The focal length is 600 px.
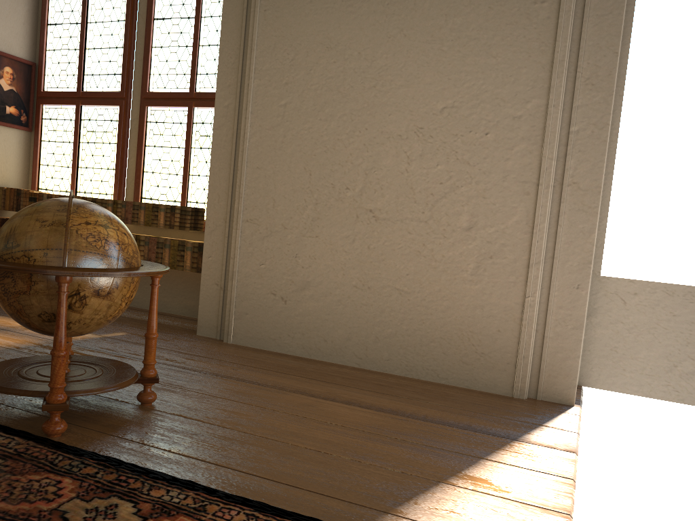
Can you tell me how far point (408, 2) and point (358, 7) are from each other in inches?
20.3

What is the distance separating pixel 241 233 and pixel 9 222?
9.62 ft

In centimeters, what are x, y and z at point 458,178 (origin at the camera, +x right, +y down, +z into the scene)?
(102, -86, 554)

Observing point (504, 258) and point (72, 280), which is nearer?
point (72, 280)

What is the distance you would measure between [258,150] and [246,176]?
0.30 m

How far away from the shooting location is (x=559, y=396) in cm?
535

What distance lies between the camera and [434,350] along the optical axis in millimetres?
5680

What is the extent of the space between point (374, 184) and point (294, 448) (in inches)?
117

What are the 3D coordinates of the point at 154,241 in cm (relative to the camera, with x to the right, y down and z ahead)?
(-235, -37, 732)

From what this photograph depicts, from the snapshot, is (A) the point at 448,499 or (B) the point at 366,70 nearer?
(A) the point at 448,499

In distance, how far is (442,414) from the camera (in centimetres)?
469

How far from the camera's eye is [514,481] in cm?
351

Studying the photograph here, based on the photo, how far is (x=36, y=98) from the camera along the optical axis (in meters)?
8.86

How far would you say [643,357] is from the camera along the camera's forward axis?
5904 mm

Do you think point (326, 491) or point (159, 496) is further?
point (326, 491)

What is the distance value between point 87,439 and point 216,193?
365 cm

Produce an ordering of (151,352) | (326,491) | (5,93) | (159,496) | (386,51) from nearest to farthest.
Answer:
(159,496) → (326,491) → (151,352) → (386,51) → (5,93)

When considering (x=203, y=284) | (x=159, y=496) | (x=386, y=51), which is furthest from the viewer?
(x=203, y=284)

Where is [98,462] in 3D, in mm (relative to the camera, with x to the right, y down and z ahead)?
(-1299, 993, 3134)

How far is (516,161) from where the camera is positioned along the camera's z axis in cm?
534

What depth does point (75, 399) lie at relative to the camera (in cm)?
420

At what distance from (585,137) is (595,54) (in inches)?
27.7

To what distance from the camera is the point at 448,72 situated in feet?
18.2
